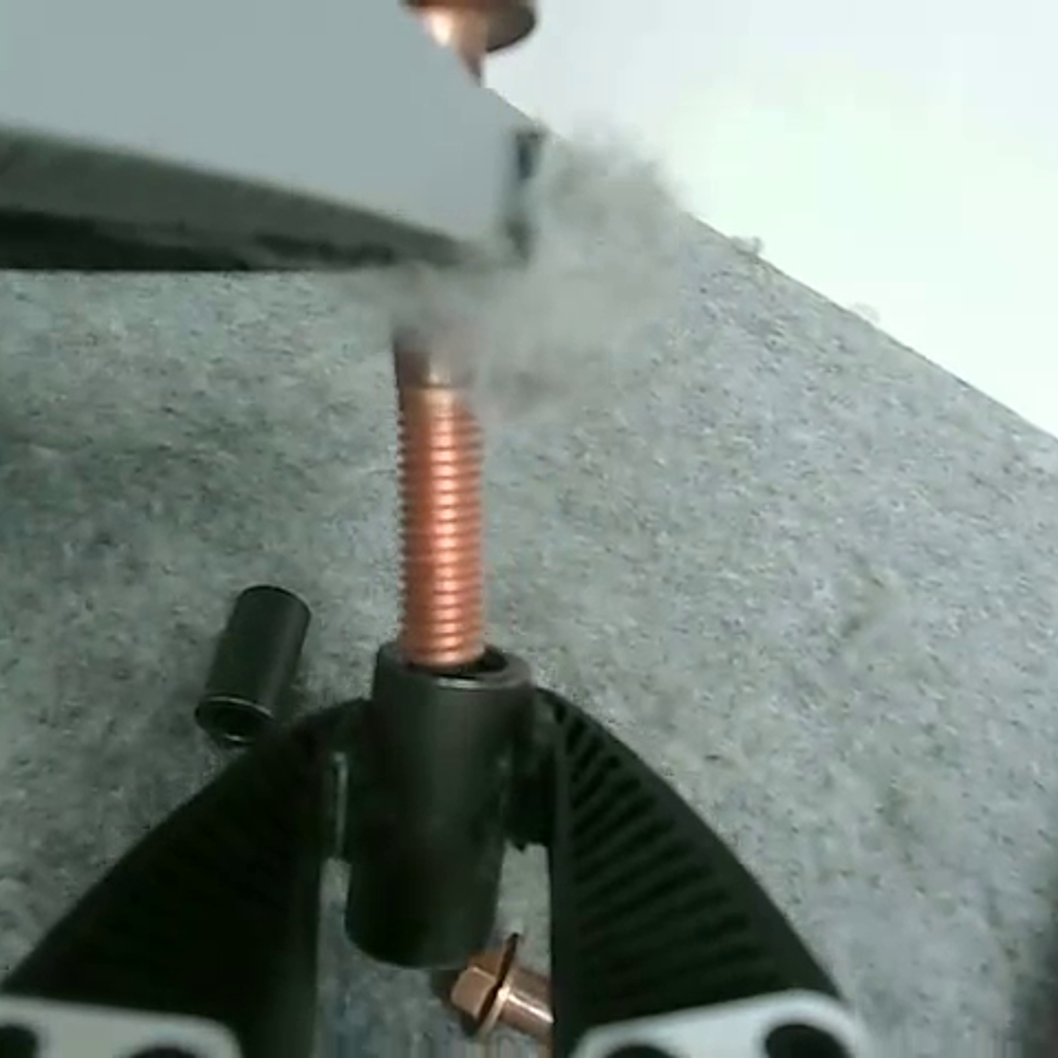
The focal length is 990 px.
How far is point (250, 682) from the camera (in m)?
0.21
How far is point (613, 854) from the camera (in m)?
0.10
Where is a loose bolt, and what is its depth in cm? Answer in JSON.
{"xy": [503, 992], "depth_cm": 17.6}
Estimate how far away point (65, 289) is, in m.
0.31
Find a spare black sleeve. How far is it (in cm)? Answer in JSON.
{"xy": [250, 660], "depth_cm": 21.1}
